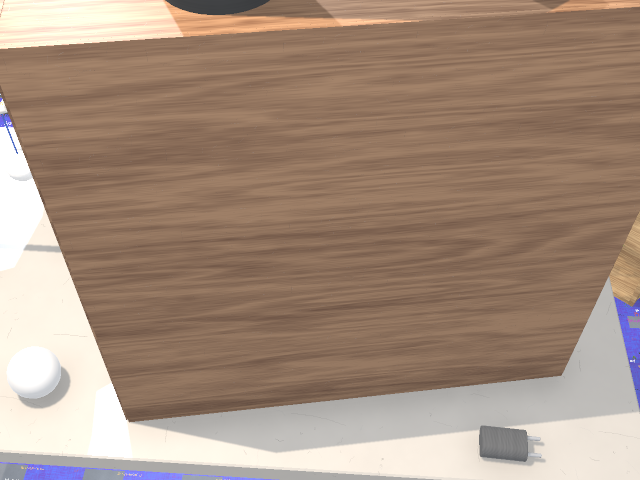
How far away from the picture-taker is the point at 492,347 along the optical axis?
0.824 meters

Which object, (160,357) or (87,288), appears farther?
(160,357)

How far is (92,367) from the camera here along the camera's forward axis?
89.4 cm

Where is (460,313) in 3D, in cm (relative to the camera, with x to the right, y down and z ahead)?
(13.9, 7.3, 76.7)

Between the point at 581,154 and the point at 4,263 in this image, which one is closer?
the point at 581,154

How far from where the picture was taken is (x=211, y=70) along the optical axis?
51.1cm

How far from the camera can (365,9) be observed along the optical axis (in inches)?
20.07

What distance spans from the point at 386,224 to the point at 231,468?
343 mm

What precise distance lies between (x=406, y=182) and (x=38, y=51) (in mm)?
287

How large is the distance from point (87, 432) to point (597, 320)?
1.998ft

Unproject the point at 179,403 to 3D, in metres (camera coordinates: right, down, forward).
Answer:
(-0.151, 0.176, 0.832)

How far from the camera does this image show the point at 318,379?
830mm

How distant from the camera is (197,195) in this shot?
1.959ft

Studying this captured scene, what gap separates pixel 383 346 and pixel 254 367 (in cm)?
13.4

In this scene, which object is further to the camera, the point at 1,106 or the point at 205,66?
the point at 1,106

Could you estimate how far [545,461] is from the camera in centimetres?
82.4

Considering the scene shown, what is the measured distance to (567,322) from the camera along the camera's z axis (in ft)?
2.641

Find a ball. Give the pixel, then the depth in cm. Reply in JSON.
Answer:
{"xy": [17, 166], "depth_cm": 81.2}
